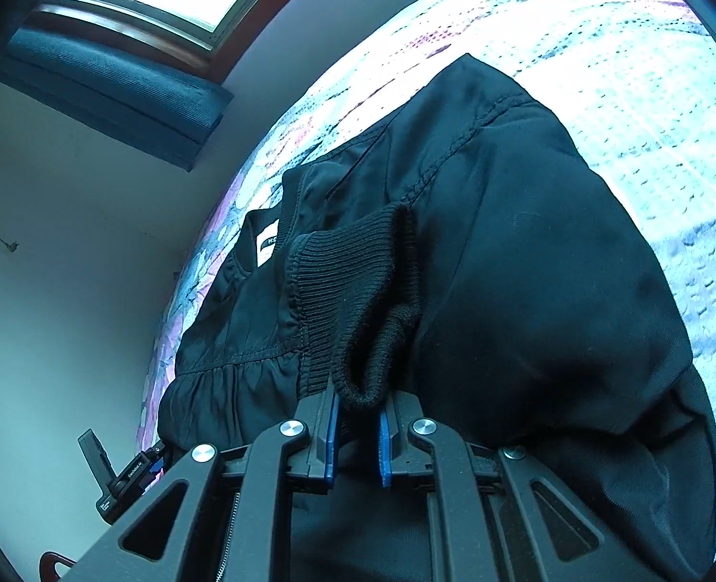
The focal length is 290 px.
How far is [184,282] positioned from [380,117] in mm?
698

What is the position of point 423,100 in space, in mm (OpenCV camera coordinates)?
(40, -118, 151)

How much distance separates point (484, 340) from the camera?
0.08 metres

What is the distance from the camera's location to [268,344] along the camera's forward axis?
7.10 inches

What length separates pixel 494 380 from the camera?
0.237 feet

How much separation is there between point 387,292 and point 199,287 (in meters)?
0.53

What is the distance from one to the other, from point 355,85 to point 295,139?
128mm

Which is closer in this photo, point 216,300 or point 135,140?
point 216,300

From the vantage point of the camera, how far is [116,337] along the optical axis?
0.91m

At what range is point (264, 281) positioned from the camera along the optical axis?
8.80 inches

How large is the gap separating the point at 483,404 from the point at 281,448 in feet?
0.19

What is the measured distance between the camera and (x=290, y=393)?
150 millimetres

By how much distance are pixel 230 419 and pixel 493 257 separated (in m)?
0.19

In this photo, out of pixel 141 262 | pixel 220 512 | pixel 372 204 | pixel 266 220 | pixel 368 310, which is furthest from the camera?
pixel 141 262

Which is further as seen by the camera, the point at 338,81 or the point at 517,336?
the point at 338,81

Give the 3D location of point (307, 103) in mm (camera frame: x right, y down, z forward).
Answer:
(-93, -337, 446)

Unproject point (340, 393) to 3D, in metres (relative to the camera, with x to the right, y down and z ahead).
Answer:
(-0.006, 0.034, 0.093)

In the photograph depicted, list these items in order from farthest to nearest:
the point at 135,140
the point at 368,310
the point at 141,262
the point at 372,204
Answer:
the point at 141,262
the point at 135,140
the point at 372,204
the point at 368,310

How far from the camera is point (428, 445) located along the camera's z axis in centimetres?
6.7

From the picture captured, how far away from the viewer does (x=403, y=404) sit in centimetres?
8.9

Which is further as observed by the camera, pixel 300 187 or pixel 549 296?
pixel 300 187

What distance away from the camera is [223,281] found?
34.6 centimetres

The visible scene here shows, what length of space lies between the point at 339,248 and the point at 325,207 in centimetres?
9.2
